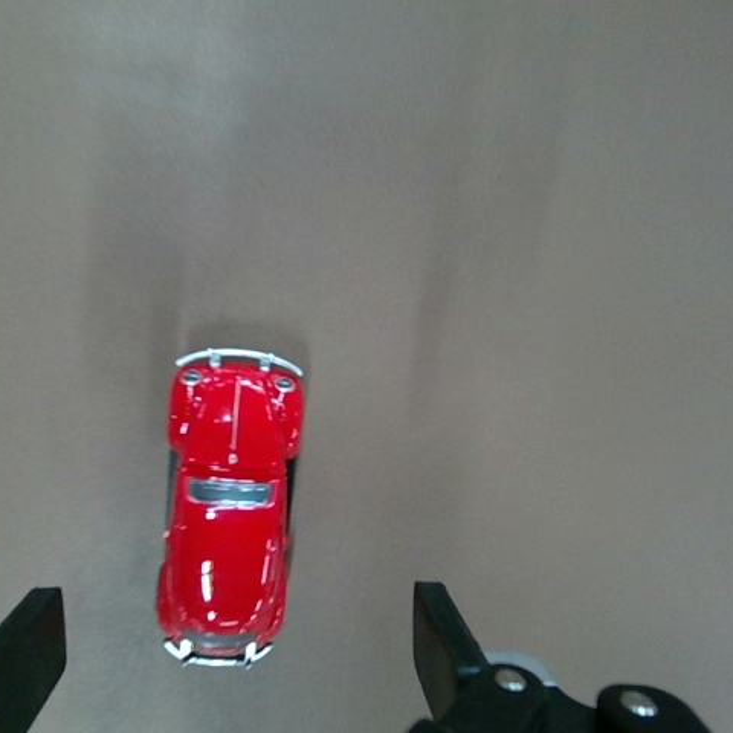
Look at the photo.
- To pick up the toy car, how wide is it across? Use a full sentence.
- To grasp the toy car, the gripper must open about 0.038 metres.
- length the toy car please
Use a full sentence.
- The physical length of the toy car comes to roughly 0.110 metres.
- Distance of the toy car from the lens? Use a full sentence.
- The distance between the camera and the toy car comes out to 0.184 metres.
